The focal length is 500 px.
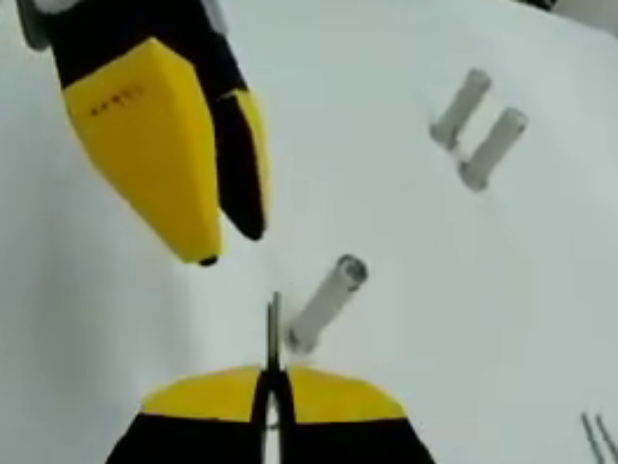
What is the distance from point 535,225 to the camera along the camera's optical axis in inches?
13.87

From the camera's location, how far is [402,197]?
1.056ft

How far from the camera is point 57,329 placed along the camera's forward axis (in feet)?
0.638

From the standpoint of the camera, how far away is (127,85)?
98 millimetres

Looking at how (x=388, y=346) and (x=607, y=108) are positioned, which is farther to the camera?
(x=607, y=108)

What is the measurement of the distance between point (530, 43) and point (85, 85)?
66.2 cm

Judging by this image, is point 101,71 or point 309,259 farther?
point 309,259

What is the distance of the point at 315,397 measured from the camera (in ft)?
0.325

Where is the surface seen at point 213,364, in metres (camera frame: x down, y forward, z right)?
(0.060, 0.213, -0.041)

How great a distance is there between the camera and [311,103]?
0.351 meters

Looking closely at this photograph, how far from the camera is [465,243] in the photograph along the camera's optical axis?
315 mm

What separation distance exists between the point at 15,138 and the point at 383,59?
0.319 meters

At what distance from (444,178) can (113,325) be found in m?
0.245

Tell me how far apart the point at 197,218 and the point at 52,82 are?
23.4 cm

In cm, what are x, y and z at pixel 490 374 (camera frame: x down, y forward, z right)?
(8.2, 25.9, 10.2)

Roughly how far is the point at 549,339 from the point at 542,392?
41mm

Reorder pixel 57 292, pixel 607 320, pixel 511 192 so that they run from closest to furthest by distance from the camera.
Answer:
1. pixel 57 292
2. pixel 607 320
3. pixel 511 192

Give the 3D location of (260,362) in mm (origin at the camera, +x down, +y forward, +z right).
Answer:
(60, 222, -21)

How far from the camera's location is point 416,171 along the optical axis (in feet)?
1.123

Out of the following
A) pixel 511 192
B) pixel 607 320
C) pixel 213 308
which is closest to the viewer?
pixel 213 308

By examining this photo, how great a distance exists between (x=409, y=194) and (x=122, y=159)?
0.807ft

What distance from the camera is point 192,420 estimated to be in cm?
8.5

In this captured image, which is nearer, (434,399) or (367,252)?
(434,399)
